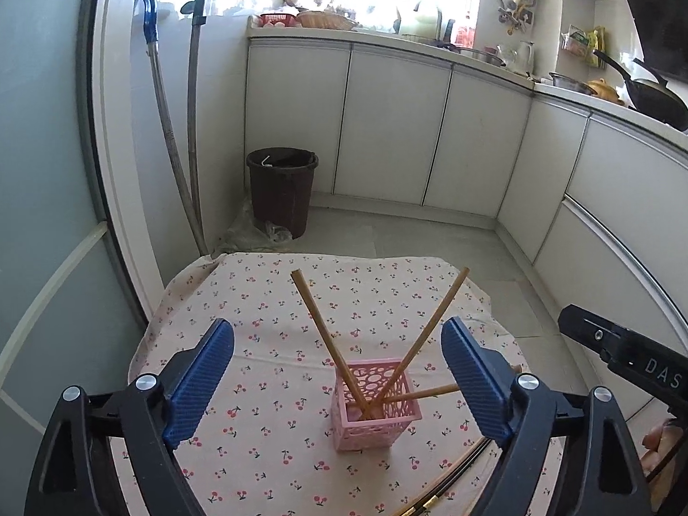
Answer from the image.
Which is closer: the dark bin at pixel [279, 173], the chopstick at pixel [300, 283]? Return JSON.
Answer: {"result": "chopstick"}
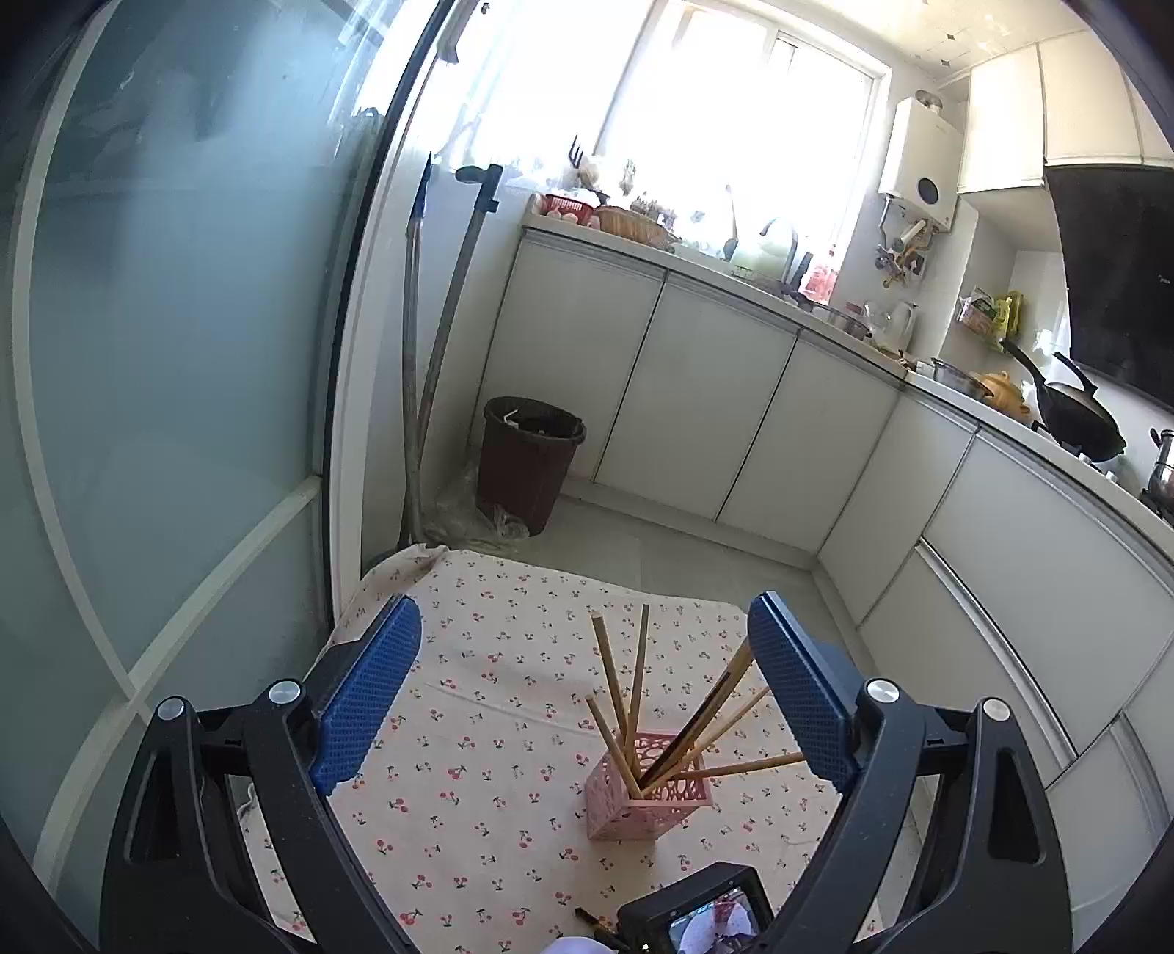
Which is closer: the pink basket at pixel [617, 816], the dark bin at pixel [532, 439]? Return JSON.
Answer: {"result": "pink basket"}
